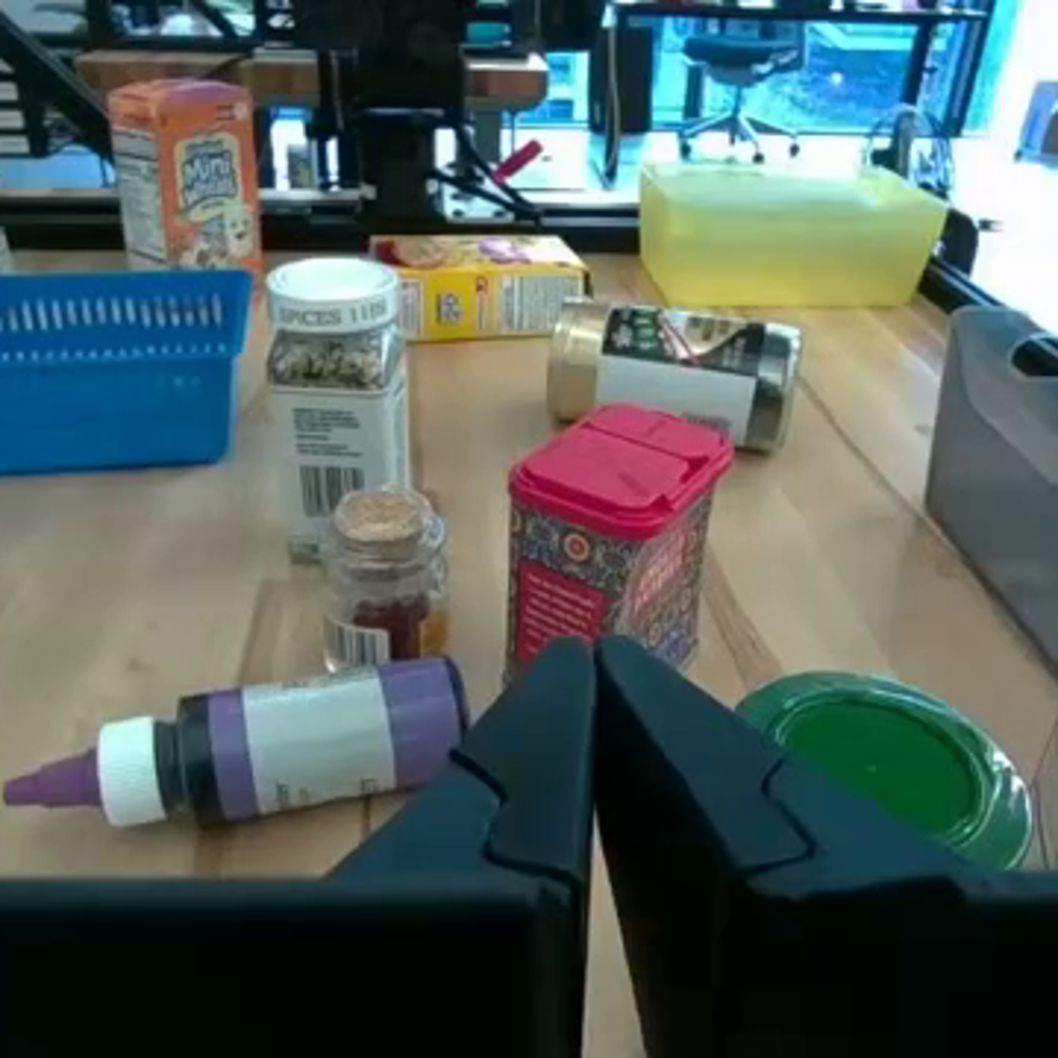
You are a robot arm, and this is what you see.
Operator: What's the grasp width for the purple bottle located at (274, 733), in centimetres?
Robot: Probably around 3.2 cm.
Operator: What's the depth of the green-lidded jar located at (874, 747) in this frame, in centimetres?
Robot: That's 14.6 cm.
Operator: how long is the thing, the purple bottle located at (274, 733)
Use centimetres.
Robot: Around 12.0 cm long.
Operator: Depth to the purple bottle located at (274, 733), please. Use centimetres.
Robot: Estimated at 24.9 cm.
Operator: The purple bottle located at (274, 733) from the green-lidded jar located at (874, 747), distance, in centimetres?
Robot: roughly 15.8 cm
